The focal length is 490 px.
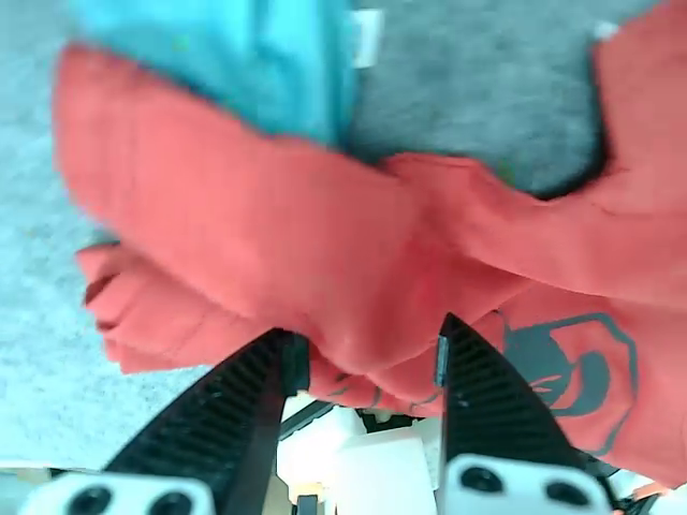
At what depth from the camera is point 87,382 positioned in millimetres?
231

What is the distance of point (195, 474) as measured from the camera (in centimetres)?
8.2

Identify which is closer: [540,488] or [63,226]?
[540,488]

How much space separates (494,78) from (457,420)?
10.2 centimetres

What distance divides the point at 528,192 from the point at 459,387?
0.099 meters

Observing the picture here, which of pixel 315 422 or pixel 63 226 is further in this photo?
pixel 315 422

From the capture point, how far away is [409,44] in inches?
5.36

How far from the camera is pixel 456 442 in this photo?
0.279ft

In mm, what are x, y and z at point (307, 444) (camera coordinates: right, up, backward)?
(-12, -99, -252)

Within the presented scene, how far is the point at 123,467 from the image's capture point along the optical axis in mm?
83

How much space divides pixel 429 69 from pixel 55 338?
18.5 centimetres

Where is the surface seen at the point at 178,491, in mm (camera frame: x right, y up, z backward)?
(-23, -36, -74)

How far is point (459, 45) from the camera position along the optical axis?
13.7 centimetres

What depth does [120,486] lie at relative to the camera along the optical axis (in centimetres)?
7.4

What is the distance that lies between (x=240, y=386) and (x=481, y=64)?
0.110m

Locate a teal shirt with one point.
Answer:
(248, 55)

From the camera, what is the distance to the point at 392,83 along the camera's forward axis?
0.469 ft

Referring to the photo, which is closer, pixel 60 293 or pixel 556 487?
pixel 556 487
